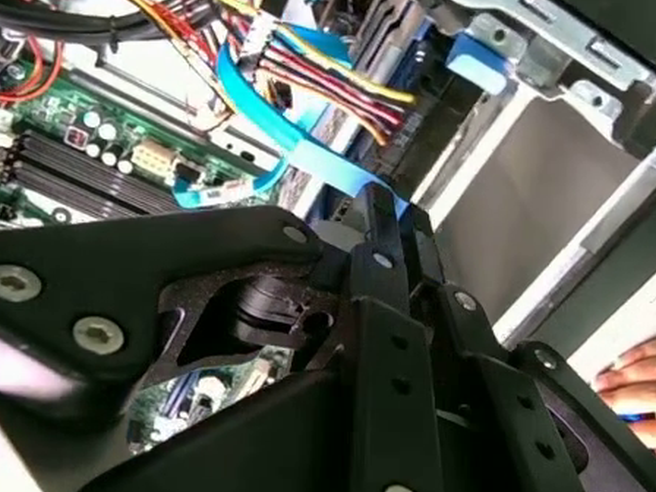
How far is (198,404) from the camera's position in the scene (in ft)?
1.389

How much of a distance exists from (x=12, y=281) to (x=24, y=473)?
2.3 centimetres

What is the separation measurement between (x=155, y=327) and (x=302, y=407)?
0.075 ft

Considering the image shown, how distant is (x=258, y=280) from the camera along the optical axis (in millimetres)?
106

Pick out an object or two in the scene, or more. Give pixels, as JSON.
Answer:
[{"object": "blue ribbon cable", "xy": [267, 120]}]

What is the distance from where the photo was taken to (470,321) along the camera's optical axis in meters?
0.119

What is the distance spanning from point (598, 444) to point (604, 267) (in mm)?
89

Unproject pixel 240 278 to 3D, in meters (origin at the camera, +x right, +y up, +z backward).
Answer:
(-0.016, -0.006, -0.105)

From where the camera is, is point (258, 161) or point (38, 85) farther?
point (258, 161)

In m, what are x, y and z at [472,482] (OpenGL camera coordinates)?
(0.021, -0.034, -0.081)

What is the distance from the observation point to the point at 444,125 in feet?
0.577

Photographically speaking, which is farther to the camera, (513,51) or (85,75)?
(85,75)

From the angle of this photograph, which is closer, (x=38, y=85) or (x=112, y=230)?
(x=112, y=230)

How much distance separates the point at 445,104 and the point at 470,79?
0.014 metres

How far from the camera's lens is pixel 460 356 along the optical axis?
0.106 m

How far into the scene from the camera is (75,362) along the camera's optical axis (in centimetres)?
6.6

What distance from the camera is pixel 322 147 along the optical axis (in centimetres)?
15.7

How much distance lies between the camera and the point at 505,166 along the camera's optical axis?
11.69 inches
